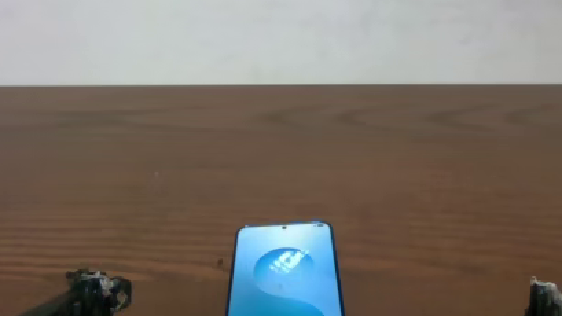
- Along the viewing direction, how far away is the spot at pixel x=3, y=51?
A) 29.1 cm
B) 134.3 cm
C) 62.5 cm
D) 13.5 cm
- C
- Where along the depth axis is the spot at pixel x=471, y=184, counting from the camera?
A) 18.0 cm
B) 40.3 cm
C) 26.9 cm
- B
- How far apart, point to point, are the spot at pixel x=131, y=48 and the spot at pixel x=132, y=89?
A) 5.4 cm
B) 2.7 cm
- A
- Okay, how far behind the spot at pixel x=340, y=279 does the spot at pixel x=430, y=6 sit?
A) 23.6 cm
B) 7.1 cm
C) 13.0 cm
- A
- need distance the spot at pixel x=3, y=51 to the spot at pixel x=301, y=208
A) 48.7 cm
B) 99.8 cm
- A
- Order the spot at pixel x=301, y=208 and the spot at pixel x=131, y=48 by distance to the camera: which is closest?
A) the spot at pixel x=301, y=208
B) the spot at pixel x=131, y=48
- A
